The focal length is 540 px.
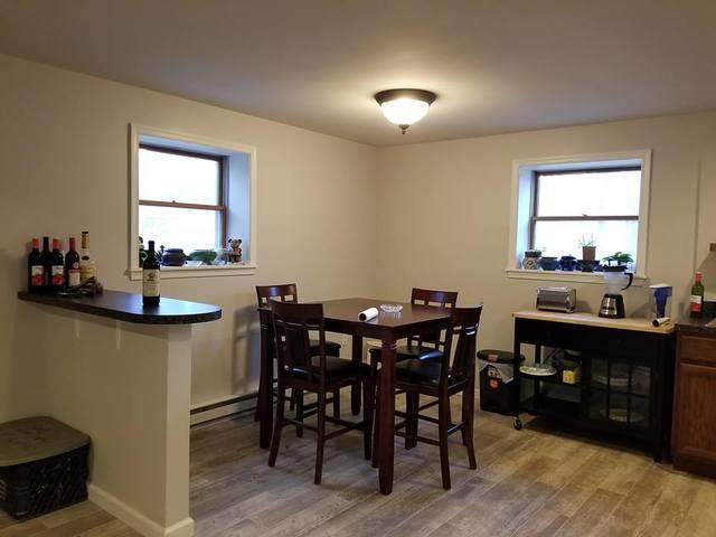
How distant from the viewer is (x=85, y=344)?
2.67m

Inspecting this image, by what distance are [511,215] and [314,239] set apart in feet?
5.53

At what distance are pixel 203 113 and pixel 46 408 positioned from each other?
2.10m

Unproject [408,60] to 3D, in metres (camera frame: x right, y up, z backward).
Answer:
(0.26, 1.06, -2.77)

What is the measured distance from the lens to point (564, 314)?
12.9 feet

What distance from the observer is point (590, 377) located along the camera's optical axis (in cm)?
366

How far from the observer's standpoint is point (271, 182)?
428 centimetres

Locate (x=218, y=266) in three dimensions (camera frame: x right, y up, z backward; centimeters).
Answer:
(-100, 1, -390)

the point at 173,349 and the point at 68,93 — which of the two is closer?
the point at 173,349

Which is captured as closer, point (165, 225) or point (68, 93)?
point (68, 93)

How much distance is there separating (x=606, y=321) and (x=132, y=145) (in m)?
3.27

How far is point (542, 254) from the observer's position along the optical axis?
4.53 m

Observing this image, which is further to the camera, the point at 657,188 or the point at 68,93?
the point at 657,188

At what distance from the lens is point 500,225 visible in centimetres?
460

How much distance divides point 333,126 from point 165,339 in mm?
2704

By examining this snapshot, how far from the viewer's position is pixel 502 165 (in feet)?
15.0

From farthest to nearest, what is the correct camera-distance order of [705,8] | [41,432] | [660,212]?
1. [660,212]
2. [41,432]
3. [705,8]

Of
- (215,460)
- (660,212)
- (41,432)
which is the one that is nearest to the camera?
(41,432)

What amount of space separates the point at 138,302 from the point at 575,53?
7.89ft

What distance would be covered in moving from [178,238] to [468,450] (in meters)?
2.47

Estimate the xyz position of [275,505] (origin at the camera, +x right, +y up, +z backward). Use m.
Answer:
(-0.41, -1.17, -2.69)

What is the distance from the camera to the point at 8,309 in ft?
9.45

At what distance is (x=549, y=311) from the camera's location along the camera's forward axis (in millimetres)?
4078
